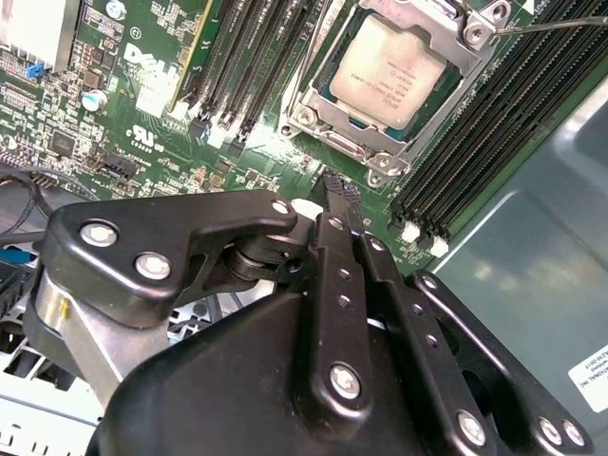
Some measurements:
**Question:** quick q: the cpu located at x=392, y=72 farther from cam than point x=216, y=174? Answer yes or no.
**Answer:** No.

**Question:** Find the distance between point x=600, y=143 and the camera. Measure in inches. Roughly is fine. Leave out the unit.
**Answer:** 7

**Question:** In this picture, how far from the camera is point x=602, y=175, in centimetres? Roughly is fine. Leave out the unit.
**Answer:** 16

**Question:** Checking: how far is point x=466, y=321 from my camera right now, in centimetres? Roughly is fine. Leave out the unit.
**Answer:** 11

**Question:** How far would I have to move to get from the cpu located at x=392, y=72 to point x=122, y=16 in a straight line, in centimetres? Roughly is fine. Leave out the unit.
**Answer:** 12

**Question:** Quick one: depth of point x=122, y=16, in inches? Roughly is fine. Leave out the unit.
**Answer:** 7

